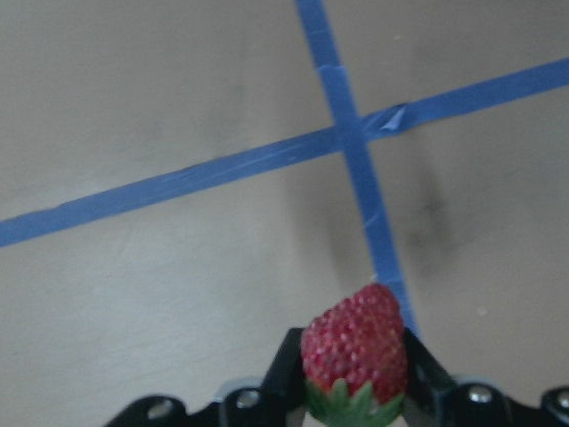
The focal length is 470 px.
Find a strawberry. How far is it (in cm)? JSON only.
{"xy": [353, 351], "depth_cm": 13.2}
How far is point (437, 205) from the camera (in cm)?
18.5
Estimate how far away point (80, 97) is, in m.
0.176
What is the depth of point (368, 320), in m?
0.139
